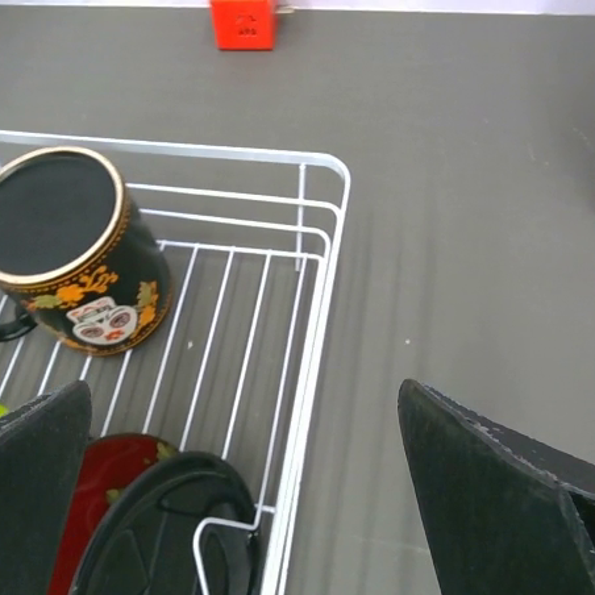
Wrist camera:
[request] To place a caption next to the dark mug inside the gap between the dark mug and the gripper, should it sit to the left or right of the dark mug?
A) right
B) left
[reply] A) right
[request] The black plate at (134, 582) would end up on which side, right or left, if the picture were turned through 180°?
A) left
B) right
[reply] B) right
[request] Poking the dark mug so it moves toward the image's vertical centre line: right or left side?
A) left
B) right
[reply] A) left
